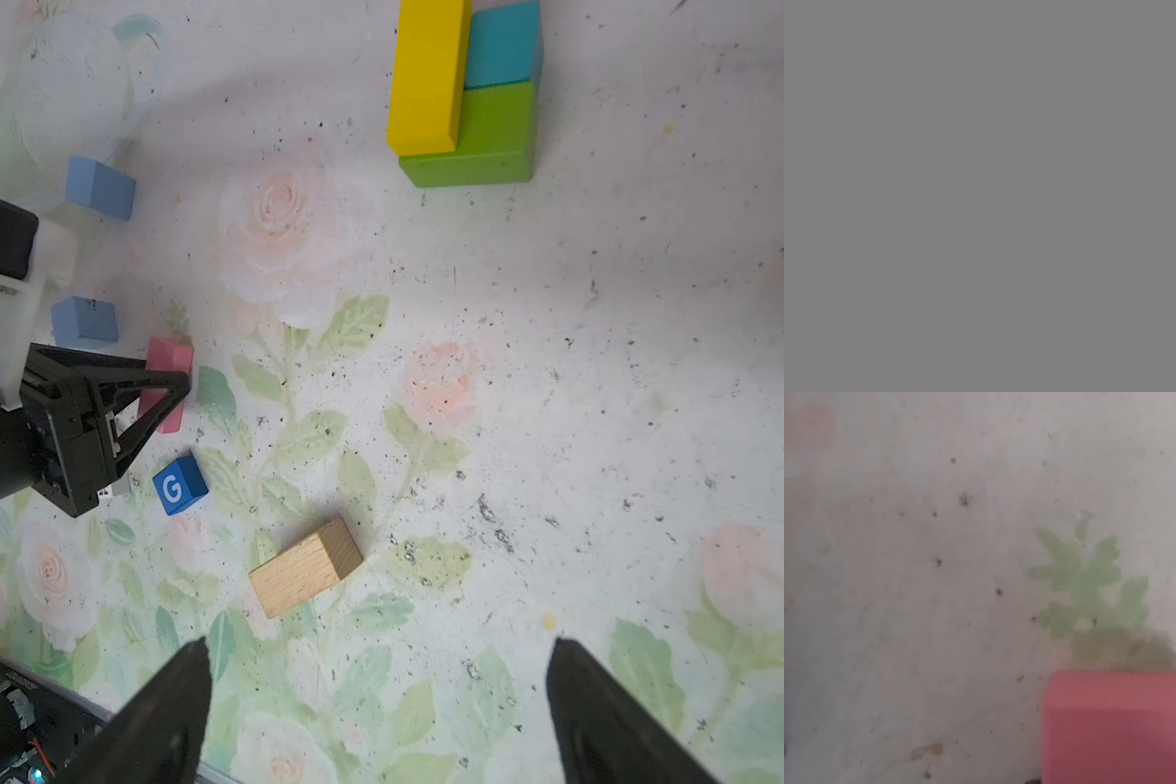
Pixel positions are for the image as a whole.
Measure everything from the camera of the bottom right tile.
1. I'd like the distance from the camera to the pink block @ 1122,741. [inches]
The depth is 3.2 inches.
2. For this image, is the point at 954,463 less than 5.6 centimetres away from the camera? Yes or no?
No
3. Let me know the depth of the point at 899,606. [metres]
Roughly 0.102 metres.
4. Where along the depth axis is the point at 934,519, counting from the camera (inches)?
3.8 inches.
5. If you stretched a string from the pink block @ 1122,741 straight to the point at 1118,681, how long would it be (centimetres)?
approx 1.0 centimetres
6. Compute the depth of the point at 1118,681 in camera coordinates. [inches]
The point at 1118,681 sits about 3.4 inches away.
